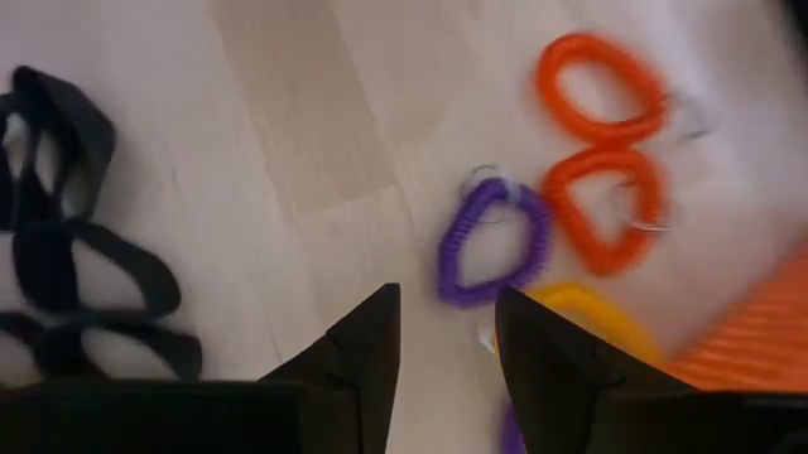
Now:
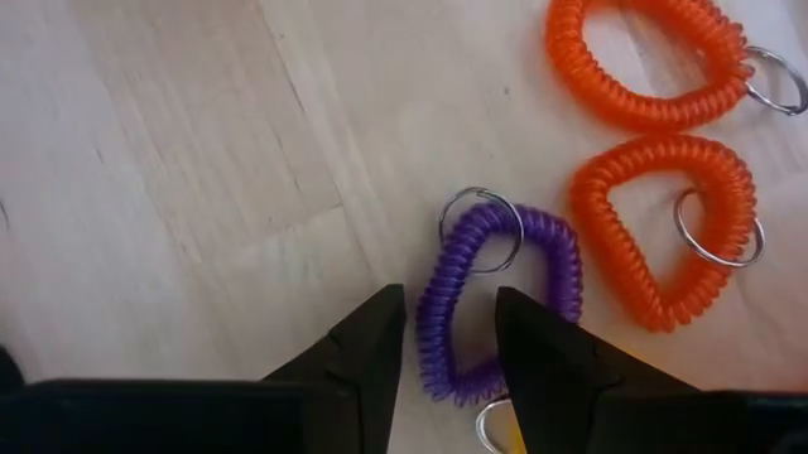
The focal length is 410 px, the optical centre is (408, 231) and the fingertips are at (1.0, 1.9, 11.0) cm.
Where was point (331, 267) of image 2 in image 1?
[387, 223]
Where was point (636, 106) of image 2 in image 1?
[593, 127]
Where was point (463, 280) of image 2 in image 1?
[472, 228]
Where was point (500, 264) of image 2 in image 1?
[499, 219]
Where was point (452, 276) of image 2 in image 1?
[464, 226]
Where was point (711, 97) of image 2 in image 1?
[642, 124]
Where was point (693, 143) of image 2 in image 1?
[631, 153]
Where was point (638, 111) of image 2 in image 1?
[594, 130]
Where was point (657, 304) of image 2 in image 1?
[605, 259]
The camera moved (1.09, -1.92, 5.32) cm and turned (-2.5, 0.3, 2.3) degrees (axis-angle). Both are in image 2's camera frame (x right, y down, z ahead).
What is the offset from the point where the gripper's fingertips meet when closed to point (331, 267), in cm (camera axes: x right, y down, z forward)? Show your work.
In image 1: (387, 223)
Lens distortion: small
Without the rotation = (387, 223) rotated by (2.5, -0.3, -2.3) degrees = (384, 206)
Parallax in y = 206 - 267 = -61 px
Pixels from centre = 206 - 231 = -25 px
Depth = (focal length · move down - pixels from centre · move ahead) / parallax = (410 · (-1.92) - (-25) · 5.32) / (-61) = (-787.2 - (-133)) / (-61) = -654.2 / (-61) = 10.7 cm
Right of the camera = (x - centre x) · depth / focal length = (331 - 408) · 10.7 / 410 = -2.0 cm
Down from the camera = (y - centre y) · depth / focal length = (267 - 231) · 10.7 / 410 = 0.9 cm
Offset = (right, down, depth) - fingertips = (-2.0, 0.9, 10.7) - (1.0, 1.9, 11.0) = (-3.0, -1.0, -0.3) cm
Would the fingertips close on that exact spot? maybe
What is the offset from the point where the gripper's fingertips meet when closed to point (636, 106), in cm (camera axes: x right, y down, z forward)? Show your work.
In image 1: (593, 127)
Lens distortion: small
Without the rotation = (593, 127) rotated by (2.5, -0.3, -2.3) degrees = (588, 101)
Parallax in x = 588 - 636 = -48 px
Pixels from centre = 588 - 408 = 180 px
Depth = (focal length · move right - pixels from centre · move ahead) / parallax = (410 · 1.09 - 180 · 5.32) / (-48) = (446.9 - 957.6) / (-48) = -510.7 / (-48) = 10.6 cm
Right of the camera = (x - centre x) · depth / focal length = (636 - 408) · 10.6 / 410 = 5.9 cm
Down from the camera = (y - centre y) · depth / focal length = (106 - 231) · 10.6 / 410 = -3.2 cm
Offset = (right, down, depth) - fingertips = (5.9, -3.2, 10.6) - (1.0, 1.9, 11.0) = (4.9, -5.1, -0.4) cm
Would the fingertips close on that exact spot? no
